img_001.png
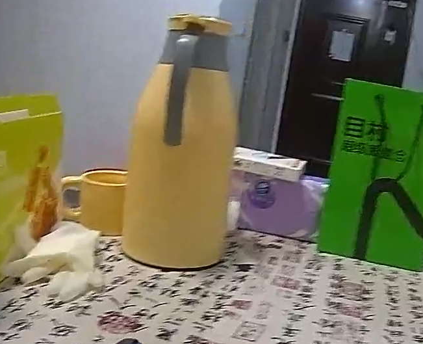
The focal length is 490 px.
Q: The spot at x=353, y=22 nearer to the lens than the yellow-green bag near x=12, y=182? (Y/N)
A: N
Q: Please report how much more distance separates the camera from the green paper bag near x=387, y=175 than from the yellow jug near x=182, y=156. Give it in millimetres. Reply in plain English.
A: The depth of the green paper bag near x=387, y=175 exceeds that of the yellow jug near x=182, y=156 by 117 millimeters.
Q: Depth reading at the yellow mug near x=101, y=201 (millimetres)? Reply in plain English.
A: The range from the camera to the yellow mug near x=101, y=201 is 702 millimeters.
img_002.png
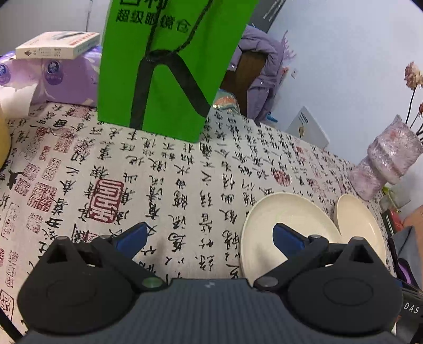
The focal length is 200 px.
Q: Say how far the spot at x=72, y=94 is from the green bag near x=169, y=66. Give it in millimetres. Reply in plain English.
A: The vector from the spot at x=72, y=94 to the green bag near x=169, y=66 has a length of 187 millimeters.
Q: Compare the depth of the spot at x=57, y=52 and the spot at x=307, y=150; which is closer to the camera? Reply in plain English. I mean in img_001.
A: When the spot at x=57, y=52 and the spot at x=307, y=150 are compared by distance to the camera, the closer is the spot at x=57, y=52.
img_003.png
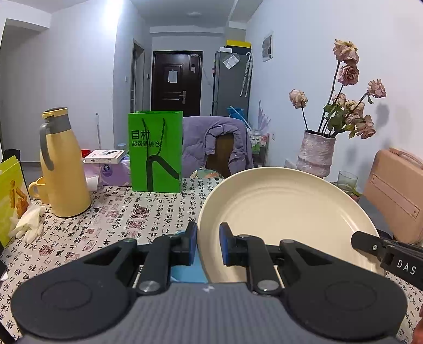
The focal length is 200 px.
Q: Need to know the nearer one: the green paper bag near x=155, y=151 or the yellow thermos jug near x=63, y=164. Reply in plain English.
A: Weighing the green paper bag near x=155, y=151 against the yellow thermos jug near x=63, y=164 for camera distance, the nearer is the yellow thermos jug.
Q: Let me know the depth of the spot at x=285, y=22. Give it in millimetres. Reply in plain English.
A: Along the camera's viewing axis, the spot at x=285, y=22 is 1541 millimeters out.
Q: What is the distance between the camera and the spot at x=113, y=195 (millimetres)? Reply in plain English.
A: The depth at the spot at x=113, y=195 is 627 millimeters.
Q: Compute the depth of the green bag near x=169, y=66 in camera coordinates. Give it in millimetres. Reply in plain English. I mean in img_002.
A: The distance from the camera to the green bag near x=169, y=66 is 224 millimeters.
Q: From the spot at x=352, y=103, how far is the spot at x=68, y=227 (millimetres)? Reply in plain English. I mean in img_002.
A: Going straight from the spot at x=352, y=103 to the spot at x=68, y=227 covers 1303 millimeters.
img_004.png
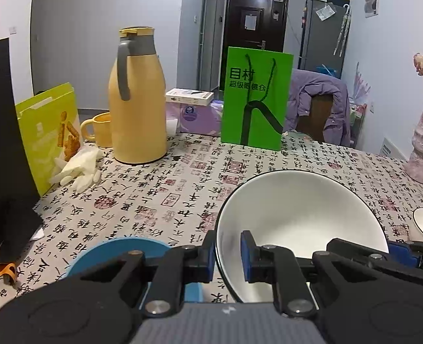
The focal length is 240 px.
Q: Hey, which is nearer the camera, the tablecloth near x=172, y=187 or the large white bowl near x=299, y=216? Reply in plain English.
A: Of the large white bowl near x=299, y=216 and the tablecloth near x=172, y=187, the one nearer the lens is the large white bowl.
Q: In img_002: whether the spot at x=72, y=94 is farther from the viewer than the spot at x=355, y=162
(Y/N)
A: N
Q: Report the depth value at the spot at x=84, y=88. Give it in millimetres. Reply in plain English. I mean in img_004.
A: The depth of the spot at x=84, y=88 is 3075 millimeters.
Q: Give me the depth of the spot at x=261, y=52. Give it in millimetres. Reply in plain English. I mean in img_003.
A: The distance from the camera to the spot at x=261, y=52 is 2356 millimeters.
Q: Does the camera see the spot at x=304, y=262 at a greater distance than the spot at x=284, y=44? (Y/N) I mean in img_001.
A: N
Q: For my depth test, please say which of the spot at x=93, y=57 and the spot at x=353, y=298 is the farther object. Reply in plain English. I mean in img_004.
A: Checking the spot at x=93, y=57 against the spot at x=353, y=298, the farther from the camera turns out to be the spot at x=93, y=57.
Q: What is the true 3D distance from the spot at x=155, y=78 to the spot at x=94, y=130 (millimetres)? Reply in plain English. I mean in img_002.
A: The actual distance between the spot at x=155, y=78 and the spot at x=94, y=130 is close to 123 millimeters.
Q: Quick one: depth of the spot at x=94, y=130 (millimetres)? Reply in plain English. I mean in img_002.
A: In camera coordinates, the spot at x=94, y=130 has a depth of 261 millimeters.
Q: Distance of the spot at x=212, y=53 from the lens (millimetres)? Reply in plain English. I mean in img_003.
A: The z-distance from the camera to the spot at x=212, y=53 is 4358 millimeters.
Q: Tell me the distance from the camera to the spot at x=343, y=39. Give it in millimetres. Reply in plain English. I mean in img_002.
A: The image puts the spot at x=343, y=39 at a depth of 901 millimeters.
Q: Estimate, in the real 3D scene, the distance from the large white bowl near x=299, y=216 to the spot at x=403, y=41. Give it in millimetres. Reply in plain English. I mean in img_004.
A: The distance separating the large white bowl near x=299, y=216 and the spot at x=403, y=41 is roughly 1859 millimeters.
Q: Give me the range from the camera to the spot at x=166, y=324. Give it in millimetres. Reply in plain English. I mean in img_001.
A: As far as I can tell, the spot at x=166, y=324 is 469 millimeters from the camera.
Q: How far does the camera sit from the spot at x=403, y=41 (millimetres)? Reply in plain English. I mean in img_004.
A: The spot at x=403, y=41 lies at roughly 1131 millimeters from the camera.
